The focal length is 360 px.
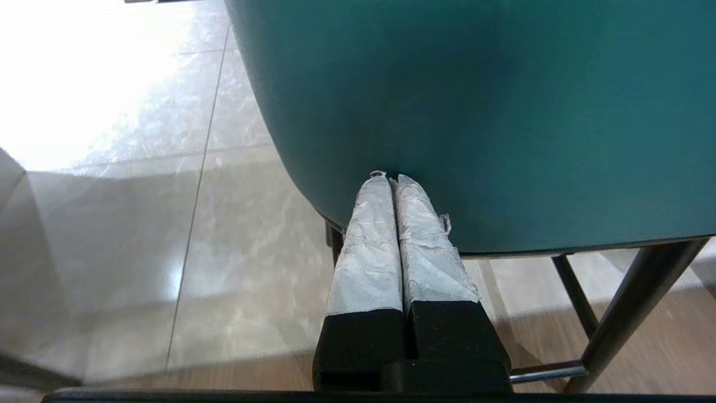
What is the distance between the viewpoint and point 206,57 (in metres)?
1.385

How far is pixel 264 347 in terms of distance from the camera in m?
0.700

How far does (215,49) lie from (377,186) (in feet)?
5.044

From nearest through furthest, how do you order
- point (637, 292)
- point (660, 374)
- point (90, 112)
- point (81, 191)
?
1. point (637, 292)
2. point (660, 374)
3. point (81, 191)
4. point (90, 112)

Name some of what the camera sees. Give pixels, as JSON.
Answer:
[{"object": "teal leather", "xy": [503, 112]}]

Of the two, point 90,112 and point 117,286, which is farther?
point 90,112

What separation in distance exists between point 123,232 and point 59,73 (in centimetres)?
89.8

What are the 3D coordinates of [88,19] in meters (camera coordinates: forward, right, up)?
(1.610, -1.210, 0.845)

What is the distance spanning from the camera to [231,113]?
115.7 cm

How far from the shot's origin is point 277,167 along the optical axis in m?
1.004

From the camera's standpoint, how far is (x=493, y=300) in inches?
29.46

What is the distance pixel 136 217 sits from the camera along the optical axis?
0.903 m

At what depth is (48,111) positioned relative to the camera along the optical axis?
118.6cm

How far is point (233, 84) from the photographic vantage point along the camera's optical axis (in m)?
1.261

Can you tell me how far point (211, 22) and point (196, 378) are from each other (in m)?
1.474

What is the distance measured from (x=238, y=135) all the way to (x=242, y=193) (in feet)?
0.772

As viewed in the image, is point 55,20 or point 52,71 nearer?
point 52,71

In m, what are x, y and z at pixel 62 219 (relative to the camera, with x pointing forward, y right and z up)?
(0.905, -0.742, -0.028)
